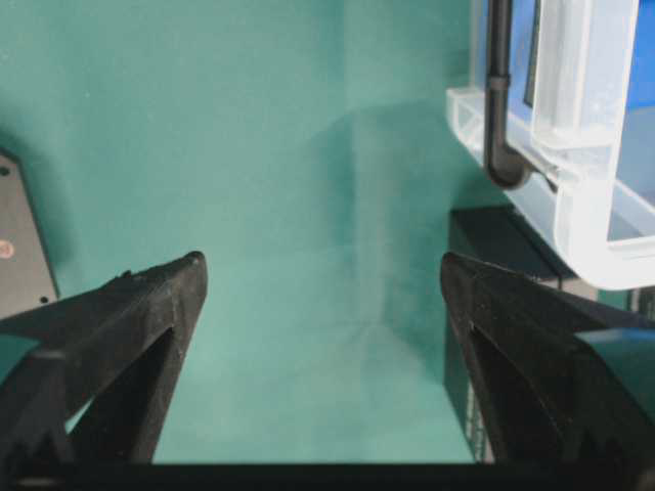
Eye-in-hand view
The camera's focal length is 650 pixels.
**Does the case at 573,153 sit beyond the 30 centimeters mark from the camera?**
No.

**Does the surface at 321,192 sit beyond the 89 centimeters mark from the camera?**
No.

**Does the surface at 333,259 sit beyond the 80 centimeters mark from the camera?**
No.

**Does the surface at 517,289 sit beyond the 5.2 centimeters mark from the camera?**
Yes.

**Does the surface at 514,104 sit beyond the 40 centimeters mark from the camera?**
No.

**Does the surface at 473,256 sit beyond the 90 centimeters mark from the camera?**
No.

